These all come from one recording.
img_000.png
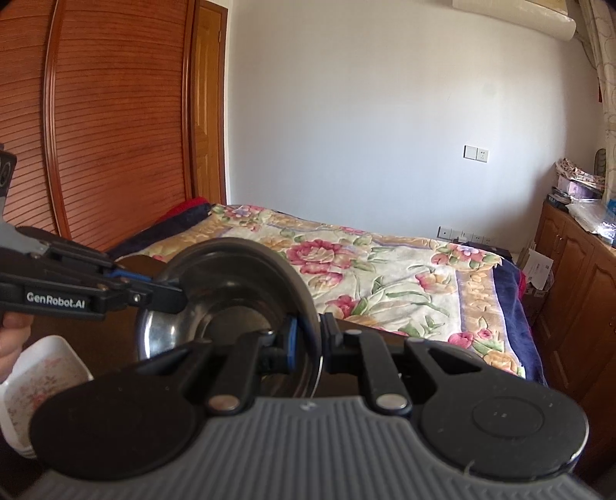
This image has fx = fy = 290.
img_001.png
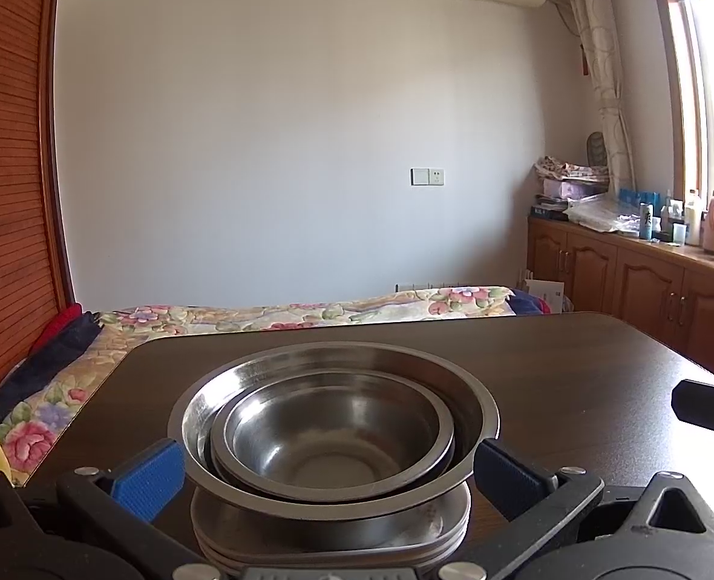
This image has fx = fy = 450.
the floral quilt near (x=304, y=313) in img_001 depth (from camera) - 1.50 metres
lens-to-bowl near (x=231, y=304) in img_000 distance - 0.18 metres
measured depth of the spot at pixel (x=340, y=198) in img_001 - 2.25 metres
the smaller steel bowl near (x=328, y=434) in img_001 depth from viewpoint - 0.27 metres
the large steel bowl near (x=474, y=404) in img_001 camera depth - 0.22 metres
